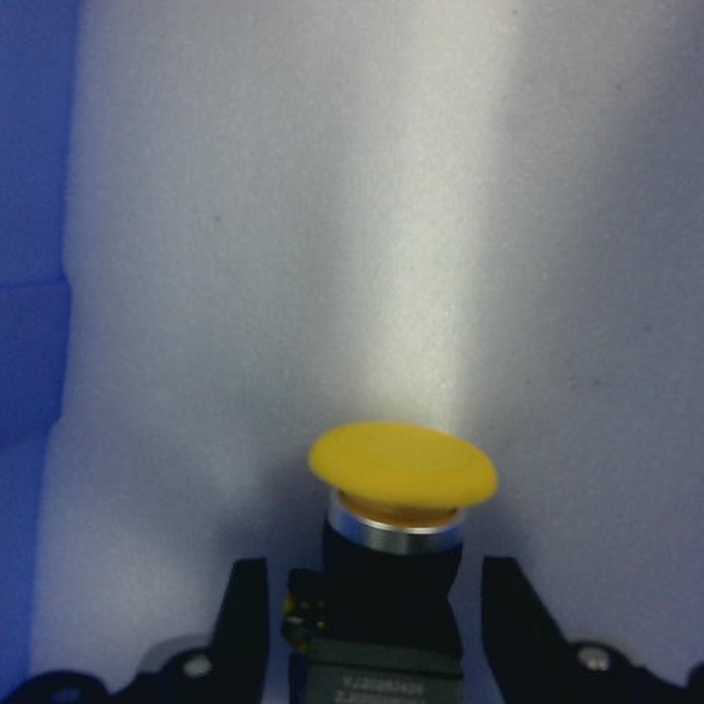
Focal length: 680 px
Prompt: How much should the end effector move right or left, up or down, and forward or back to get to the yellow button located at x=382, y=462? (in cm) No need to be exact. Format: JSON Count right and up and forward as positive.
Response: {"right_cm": 0, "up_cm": 4, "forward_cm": -1}

